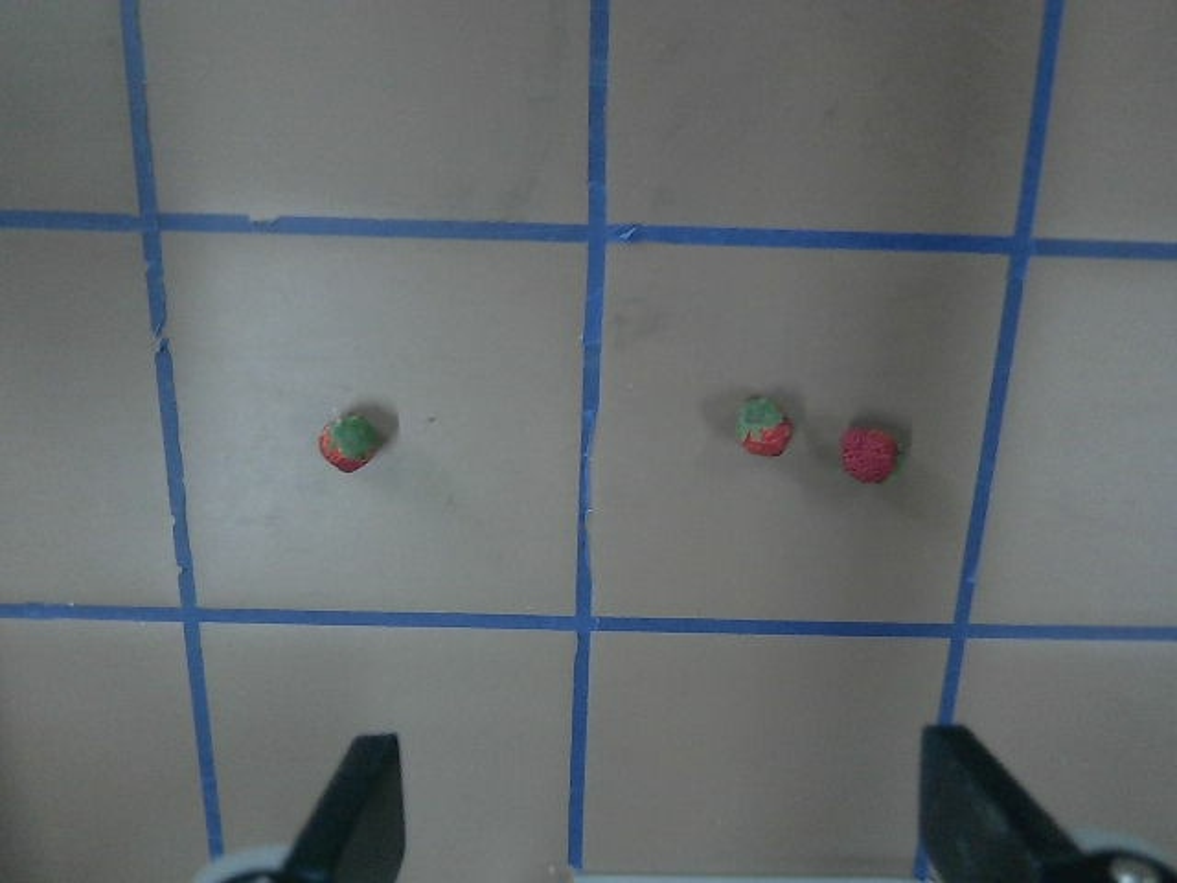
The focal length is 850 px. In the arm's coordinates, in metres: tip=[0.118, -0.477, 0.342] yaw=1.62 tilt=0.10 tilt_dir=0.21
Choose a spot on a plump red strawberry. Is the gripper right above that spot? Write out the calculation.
Plump red strawberry: pixel (868, 449)
Where the gripper would land: (607, 422)
Offset right in the image ≈ 0.146 m
Offset up in the image ≈ -0.015 m
Image right, in the arm's axes = (cos(yaw), sin(yaw)) = (cos(1.62), sin(1.62)) = (-0.049, 0.999)
Image up, in the arm's axes = (-sin(yaw), cos(yaw)) = (-0.999, -0.049)
Move = offset right · image right + offset up · image up = 0.146 · (-0.049, 0.999) + (-0.015) · (-0.999, -0.049) = (0.008, 0.147) m
Target = tip + move = (0.118, -0.477) + (0.008, 0.147) = (0.126, -0.330) m
Length of the move = √(0.008² + 0.147²) = 0.147 m
Lined up (within 0.02 m)? 0.147 ≥ 0.02, so no
